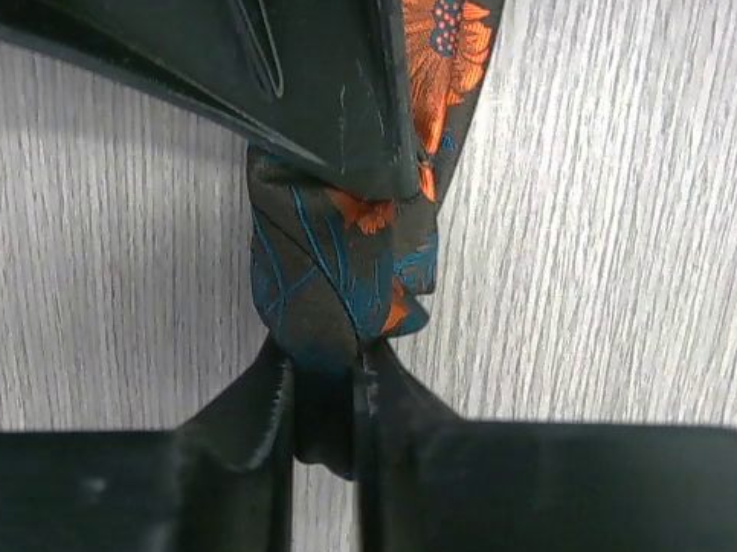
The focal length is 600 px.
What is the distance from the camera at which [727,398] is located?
0.160 metres

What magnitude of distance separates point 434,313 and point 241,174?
58mm

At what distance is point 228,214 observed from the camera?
0.143 metres

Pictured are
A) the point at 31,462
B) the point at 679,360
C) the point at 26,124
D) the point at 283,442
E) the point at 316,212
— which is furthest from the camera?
the point at 679,360

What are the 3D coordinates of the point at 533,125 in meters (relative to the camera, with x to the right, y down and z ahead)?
(0.038, -0.035, 0.138)

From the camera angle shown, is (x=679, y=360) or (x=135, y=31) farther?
(x=679, y=360)

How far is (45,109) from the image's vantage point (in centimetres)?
13.4

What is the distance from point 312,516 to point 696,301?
0.115 m

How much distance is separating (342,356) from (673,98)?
0.313 ft

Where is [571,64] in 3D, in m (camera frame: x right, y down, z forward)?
(0.046, -0.048, 0.135)

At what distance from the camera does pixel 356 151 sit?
0.345 feet

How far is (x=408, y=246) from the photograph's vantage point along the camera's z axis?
4.70 inches

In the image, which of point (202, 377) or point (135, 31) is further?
point (202, 377)

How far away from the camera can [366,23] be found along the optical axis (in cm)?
8.9

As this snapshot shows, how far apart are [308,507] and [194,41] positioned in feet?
0.414

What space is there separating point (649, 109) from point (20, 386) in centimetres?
17.1

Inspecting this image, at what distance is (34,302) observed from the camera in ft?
0.485

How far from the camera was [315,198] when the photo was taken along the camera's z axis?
0.366 ft

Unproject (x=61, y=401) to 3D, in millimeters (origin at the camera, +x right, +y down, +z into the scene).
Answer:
(-81, 33, 156)

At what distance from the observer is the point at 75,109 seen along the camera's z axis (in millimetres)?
134

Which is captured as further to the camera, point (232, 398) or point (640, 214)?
point (640, 214)

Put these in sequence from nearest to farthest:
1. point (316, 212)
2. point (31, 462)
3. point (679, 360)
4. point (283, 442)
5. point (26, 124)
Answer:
point (31, 462) → point (283, 442) → point (316, 212) → point (26, 124) → point (679, 360)
